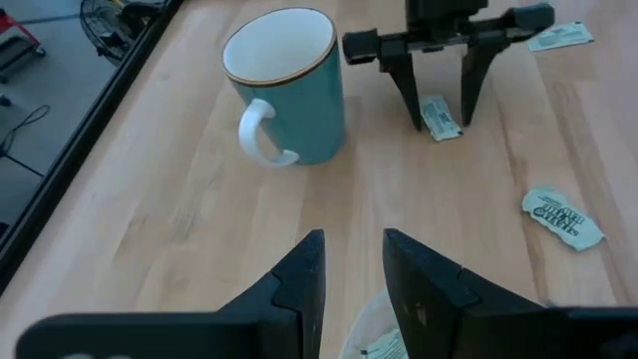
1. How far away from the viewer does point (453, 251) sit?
256mm
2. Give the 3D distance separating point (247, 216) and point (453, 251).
188mm
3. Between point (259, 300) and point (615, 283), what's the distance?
272mm
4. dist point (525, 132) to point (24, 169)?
2557mm
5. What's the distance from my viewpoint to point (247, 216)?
315mm
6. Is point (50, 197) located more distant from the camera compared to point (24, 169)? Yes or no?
no
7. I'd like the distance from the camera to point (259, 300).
62mm
